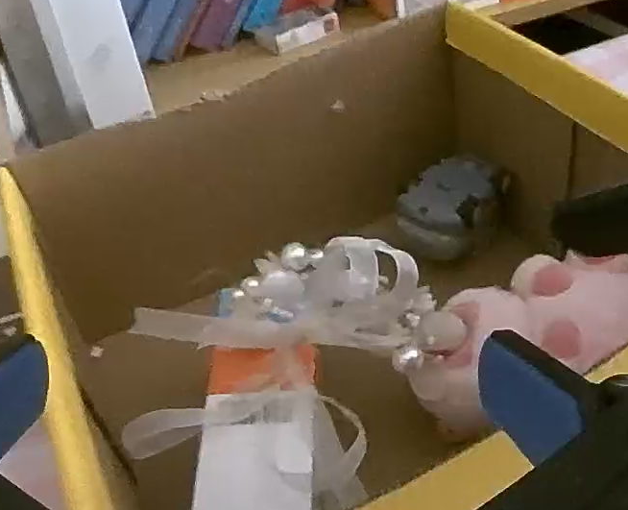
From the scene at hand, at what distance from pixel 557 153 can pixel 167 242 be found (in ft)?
0.618

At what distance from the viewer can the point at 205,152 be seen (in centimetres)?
32.6

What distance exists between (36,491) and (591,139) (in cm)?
29.0

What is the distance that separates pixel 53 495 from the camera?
0.298 meters

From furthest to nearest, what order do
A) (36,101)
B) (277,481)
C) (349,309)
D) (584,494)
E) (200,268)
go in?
1. (36,101)
2. (200,268)
3. (349,309)
4. (277,481)
5. (584,494)

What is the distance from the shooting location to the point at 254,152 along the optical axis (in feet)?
1.108

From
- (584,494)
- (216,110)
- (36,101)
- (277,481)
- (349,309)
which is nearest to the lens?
(584,494)

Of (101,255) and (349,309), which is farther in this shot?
(101,255)

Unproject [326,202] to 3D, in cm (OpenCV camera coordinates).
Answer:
(0.6, -2.7, 37.6)

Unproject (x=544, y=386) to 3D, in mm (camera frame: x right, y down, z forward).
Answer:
(37, 21, 109)

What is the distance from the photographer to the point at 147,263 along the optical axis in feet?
1.126

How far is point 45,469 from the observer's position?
310 mm

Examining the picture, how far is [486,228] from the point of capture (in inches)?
13.82

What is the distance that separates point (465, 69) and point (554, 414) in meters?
0.278

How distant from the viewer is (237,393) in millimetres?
264

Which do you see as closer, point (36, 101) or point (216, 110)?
point (216, 110)

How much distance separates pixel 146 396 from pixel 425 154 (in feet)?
0.639

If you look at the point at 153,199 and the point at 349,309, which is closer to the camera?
the point at 349,309

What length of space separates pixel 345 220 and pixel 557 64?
149 mm

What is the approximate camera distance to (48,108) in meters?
0.494

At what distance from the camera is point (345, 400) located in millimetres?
314

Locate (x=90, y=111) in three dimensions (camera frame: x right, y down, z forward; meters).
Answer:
(-0.136, -0.085, 0.415)

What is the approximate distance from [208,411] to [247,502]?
1.66 inches
